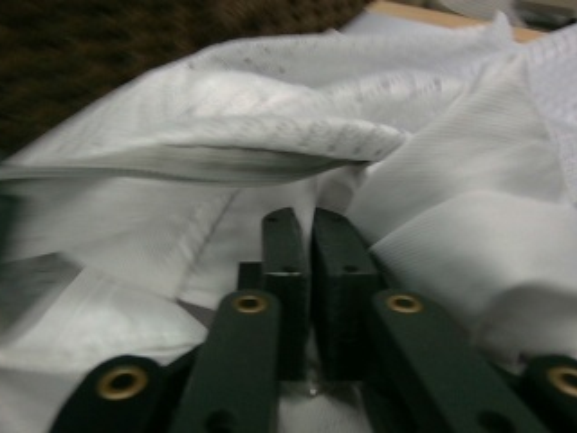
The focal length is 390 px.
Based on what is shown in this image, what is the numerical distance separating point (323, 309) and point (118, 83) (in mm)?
139

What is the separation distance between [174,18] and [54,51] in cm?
5.9

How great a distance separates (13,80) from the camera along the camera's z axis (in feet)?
0.42

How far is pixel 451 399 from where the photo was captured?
0.05m

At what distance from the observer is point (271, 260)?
0.08 m

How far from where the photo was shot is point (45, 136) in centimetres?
14.6

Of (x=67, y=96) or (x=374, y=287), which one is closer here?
(x=374, y=287)

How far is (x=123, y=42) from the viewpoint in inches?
6.20

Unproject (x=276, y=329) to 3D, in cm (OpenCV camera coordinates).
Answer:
(-0.2, 1.8, 6.3)

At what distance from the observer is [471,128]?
0.09 metres

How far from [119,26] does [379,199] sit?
0.418 ft

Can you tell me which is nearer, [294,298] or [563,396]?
[563,396]

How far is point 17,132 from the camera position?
0.446 feet

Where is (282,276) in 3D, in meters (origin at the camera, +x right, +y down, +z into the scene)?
(-0.001, 0.012, 0.076)

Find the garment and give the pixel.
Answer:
(471,251)

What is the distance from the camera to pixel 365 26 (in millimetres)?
340

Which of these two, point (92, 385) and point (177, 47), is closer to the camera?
point (92, 385)

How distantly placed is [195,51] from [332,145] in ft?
0.45
